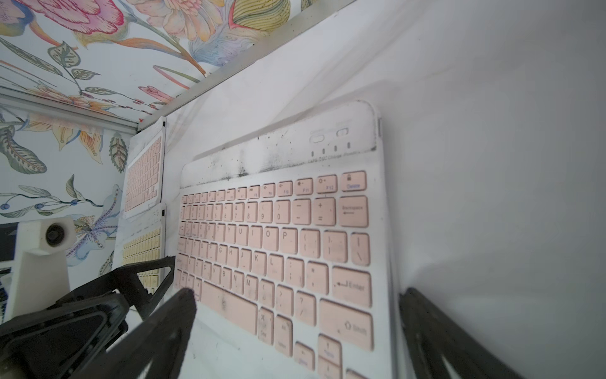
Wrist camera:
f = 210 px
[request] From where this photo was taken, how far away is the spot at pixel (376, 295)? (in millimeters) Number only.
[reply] 97
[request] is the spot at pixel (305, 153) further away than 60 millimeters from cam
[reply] Yes.
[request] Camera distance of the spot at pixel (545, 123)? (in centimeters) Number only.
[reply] 7.5
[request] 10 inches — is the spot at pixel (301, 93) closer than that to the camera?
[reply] Yes.
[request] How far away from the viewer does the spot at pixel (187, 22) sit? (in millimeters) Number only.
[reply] 235
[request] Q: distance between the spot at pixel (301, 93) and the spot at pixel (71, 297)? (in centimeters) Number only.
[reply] 27.5
